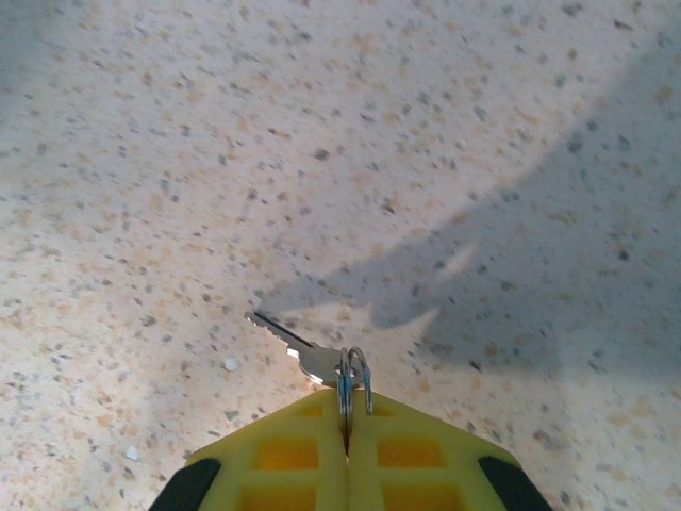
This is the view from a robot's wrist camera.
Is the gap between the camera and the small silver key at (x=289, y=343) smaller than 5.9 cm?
no

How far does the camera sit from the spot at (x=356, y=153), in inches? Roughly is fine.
4

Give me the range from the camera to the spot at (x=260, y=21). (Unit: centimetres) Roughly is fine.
12

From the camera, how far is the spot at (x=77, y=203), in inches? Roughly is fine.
5

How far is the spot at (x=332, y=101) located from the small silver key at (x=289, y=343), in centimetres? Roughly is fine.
7

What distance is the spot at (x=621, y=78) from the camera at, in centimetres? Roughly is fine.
10

